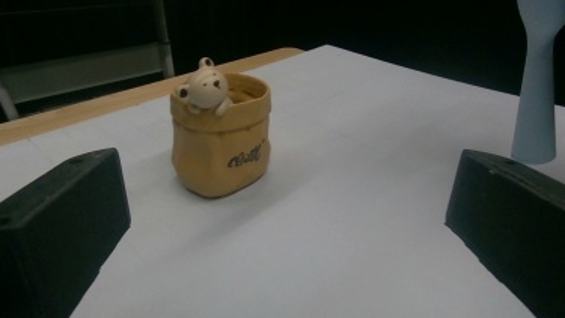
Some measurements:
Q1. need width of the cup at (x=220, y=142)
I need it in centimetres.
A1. About 7.3cm.

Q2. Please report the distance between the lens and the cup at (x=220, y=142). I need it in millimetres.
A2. About 235mm.

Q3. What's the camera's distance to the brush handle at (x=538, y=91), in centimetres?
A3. About 24.1cm.

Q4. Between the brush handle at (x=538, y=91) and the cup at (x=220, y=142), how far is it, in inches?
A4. About 9.4in.

